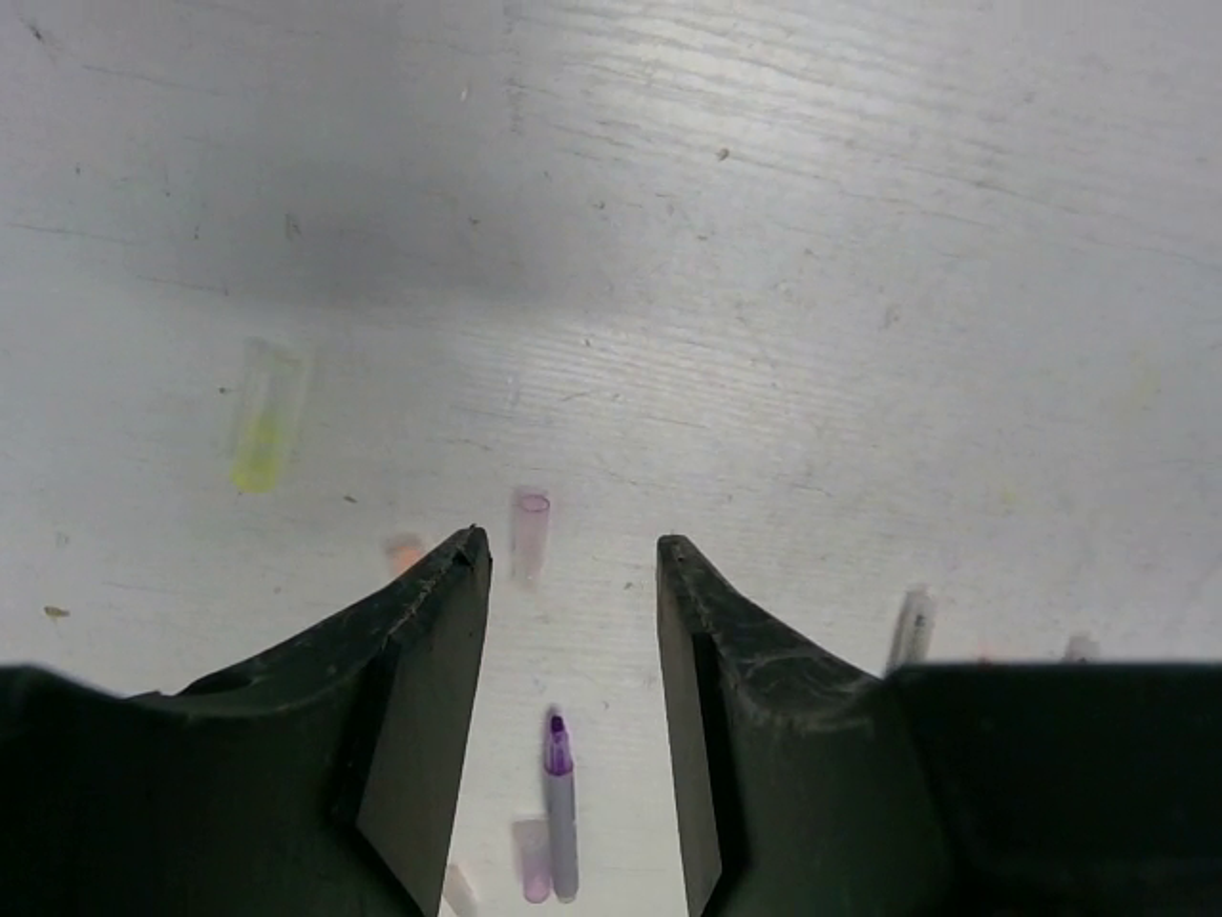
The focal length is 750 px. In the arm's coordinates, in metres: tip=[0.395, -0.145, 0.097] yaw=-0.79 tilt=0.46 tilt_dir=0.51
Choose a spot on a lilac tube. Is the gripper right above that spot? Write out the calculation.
Lilac tube: at (531, 507)
Spot straight below the gripper: (545, 405)
Offset right in the image: about -0.005 m
Offset up in the image: about -0.035 m
Image right, in the arm's axes = (cos(yaw), sin(yaw)) = (cos(-0.79), sin(-0.79)) = (0.704, -0.710)
Image up, in the arm's axes = (-sin(yaw), cos(yaw)) = (0.710, 0.704)
Move = offset right * image right + offset up * image up = -0.005 * (0.704, -0.710) + (-0.035) * (0.710, 0.704) = (-0.028, -0.021) m
Target = tip + move = (0.395, -0.145) + (-0.028, -0.021) = (0.367, -0.166) m
Distance to move = sqrt((-0.028)^2 + (-0.021)^2) = 0.035 m
Lined up (within 0.02 m)? 0.035 >= 0.02, so no
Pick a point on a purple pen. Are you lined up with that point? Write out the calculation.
Purple pen: at (558, 759)
Spot straight below the gripper: (545, 405)
Offset right in the image: about 0.000 m
Offset up in the image: about -0.141 m
Image right, in the arm's axes = (cos(yaw), sin(yaw)) = (cos(-0.79), sin(-0.79)) = (0.704, -0.710)
Image up, in the arm's axes = (-sin(yaw), cos(yaw)) = (0.710, 0.704)
Move = offset right * image right + offset up * image up = 0.000 * (0.704, -0.710) + (-0.141) * (0.710, 0.704) = (-0.100, -0.099) m
Target = tip + move = (0.395, -0.145) + (-0.100, -0.099) = (0.295, -0.244) m
Distance to move = sqrt((-0.100)^2 + (-0.099)^2) = 0.141 m
Lined up (within 0.02 m)? 0.141 >= 0.02, so no
